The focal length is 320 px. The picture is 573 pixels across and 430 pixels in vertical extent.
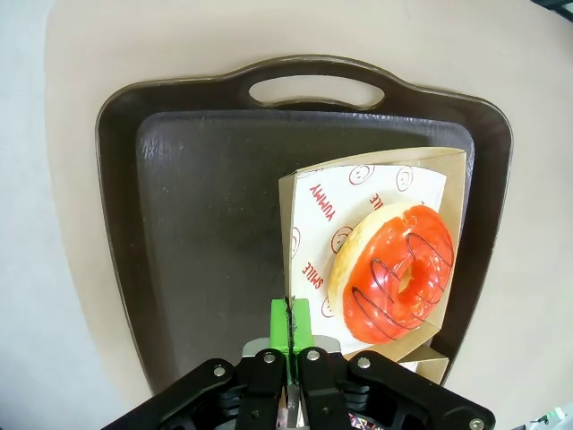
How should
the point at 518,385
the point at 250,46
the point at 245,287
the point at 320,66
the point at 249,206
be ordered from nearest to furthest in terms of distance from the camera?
1. the point at 320,66
2. the point at 250,46
3. the point at 249,206
4. the point at 245,287
5. the point at 518,385

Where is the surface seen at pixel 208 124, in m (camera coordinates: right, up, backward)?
(-0.052, 0.063, -0.204)

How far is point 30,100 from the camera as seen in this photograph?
193 mm

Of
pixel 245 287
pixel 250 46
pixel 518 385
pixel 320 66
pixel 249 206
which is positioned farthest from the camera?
pixel 518 385

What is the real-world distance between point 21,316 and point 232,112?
15.37 inches

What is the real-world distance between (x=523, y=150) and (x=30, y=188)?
17.02 inches

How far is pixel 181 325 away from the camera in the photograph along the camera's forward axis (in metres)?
0.259

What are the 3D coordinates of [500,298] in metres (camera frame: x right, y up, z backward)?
(0.214, -0.079, -0.267)

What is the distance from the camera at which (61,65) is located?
0.185 meters

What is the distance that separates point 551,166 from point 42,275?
539 millimetres

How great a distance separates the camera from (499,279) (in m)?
0.259

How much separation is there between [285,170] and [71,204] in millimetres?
174

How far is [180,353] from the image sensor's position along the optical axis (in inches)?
10.62

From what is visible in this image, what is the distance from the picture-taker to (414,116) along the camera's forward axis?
20.4 cm

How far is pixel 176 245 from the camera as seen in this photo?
0.233 meters

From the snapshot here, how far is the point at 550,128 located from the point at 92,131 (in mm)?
377

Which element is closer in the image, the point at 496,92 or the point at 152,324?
the point at 496,92

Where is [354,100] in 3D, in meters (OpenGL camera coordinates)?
(0.045, 0.077, -0.199)

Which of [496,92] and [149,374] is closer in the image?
[496,92]

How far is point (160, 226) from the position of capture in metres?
0.227

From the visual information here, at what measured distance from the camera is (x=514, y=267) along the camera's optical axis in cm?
25.5

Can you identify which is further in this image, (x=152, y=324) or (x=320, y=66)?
(x=152, y=324)

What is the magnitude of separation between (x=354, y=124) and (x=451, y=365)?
0.760 feet
